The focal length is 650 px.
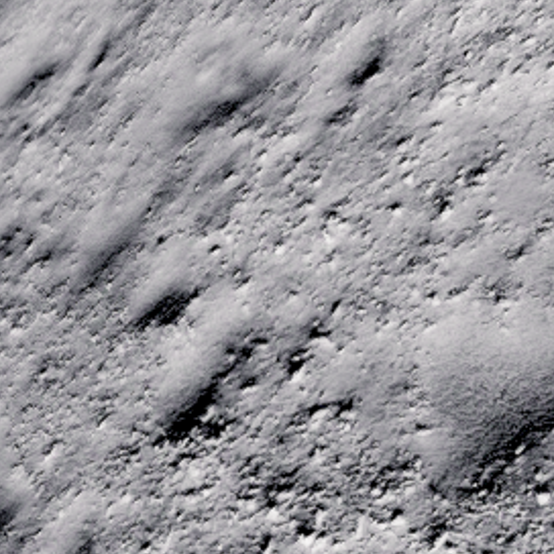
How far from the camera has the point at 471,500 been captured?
3019 mm

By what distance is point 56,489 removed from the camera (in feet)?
16.0

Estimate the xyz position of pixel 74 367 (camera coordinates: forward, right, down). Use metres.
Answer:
(5.52, -1.70, 0.80)

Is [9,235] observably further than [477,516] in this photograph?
Yes

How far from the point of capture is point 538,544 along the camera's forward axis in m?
2.73

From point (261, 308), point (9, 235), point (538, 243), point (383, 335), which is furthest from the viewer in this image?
point (9, 235)

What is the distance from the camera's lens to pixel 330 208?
4.64 m

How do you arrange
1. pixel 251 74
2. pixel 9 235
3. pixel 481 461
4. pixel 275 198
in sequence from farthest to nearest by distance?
pixel 9 235 → pixel 251 74 → pixel 275 198 → pixel 481 461

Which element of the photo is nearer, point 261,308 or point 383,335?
point 383,335

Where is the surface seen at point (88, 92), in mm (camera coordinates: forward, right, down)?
(7900, -2078, -1952)

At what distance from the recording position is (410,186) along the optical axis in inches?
170

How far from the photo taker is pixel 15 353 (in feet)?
20.3

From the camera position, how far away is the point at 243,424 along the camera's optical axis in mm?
4119

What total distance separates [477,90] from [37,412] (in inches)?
165

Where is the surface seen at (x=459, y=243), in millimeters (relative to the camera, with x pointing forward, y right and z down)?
(3871, 1075, -165)

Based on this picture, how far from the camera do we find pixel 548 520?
2768 millimetres

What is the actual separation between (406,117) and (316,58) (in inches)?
49.9

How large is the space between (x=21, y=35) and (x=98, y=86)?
9.85 feet

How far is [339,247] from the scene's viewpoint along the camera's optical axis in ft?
14.5

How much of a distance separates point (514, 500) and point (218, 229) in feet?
10.4

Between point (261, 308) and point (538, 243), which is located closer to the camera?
point (538, 243)

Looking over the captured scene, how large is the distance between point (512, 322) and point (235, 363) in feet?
6.17

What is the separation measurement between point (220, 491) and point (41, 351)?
2.75 metres
